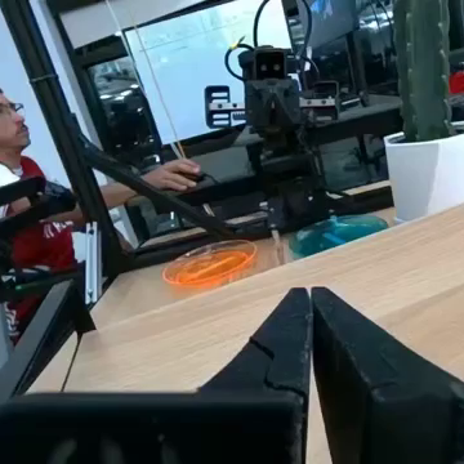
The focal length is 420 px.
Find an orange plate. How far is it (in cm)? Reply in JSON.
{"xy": [213, 264], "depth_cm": 70.8}
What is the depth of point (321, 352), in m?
0.086
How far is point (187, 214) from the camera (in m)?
0.787
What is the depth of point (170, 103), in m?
3.626
